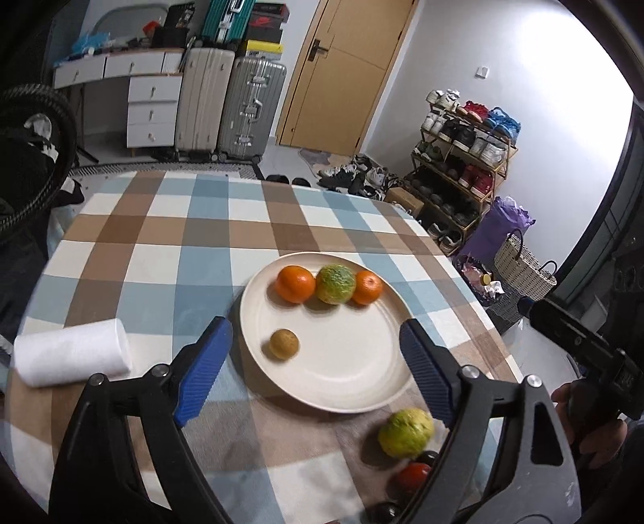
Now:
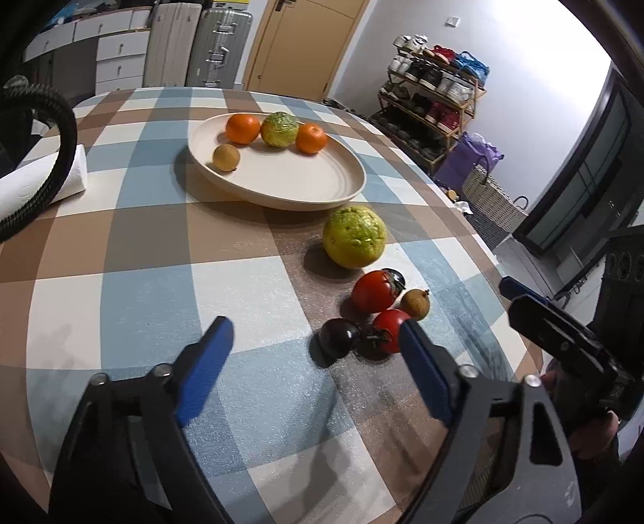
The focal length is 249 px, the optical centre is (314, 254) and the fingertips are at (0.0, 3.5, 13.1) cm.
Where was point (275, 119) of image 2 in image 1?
[331, 273]
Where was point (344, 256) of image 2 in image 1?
[395, 453]
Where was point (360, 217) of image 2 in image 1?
[414, 431]
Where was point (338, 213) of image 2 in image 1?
[396, 424]
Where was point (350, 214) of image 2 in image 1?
[406, 429]
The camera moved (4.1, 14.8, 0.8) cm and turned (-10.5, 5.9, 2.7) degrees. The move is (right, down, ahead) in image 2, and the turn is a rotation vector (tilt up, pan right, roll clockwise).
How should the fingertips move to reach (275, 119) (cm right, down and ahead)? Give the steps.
Match in image 1: (331, 273)
Lens distortion: too large to triangulate
Depth ≈ 28.1 cm
Right of the camera ≈ -5.1 cm
Down from the camera ≈ -17.2 cm
Offset = (right, down, depth) - fingertips = (-5.1, -17.2, 28.1) - (0.0, 3.5, 13.1) = (-5.1, -20.7, 15.0) cm
Between the fingers? no
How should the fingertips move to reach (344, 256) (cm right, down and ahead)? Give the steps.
Match in image 1: (395, 453)
Lens distortion: too large to triangulate
Depth ≈ 19.3 cm
Right of the camera = (x - centre x) × depth / focal length = (344 - 314) × 19.3 / 249 = 2.3 cm
Down from the camera = (y - centre y) × depth / focal length = (256 - 254) × 19.3 / 249 = 0.2 cm
Offset = (right, down, depth) - fingertips = (2.3, 0.2, 19.3) - (0.0, 3.5, 13.1) = (2.3, -3.3, 6.2) cm
Between the fingers? no
